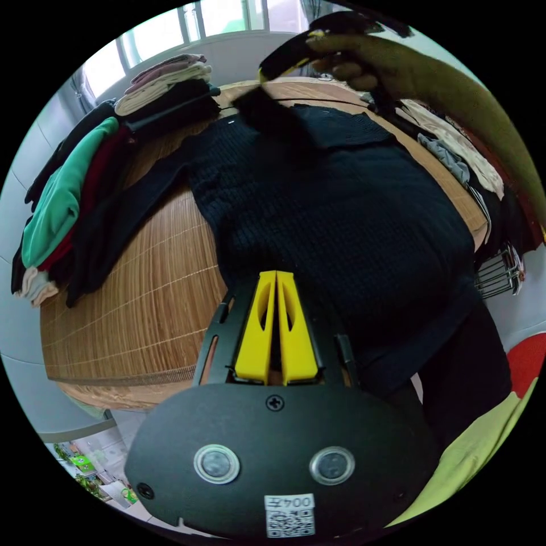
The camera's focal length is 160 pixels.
Could you estimate how far the surface at (374,187) is from the camera?

about 239 mm

Are the camera and the surface at (242,259) separated by more than 300 mm?

no

Say the depth of the surface at (322,234).

about 215 mm

Let me know the depth of the surface at (138,210).

about 252 mm

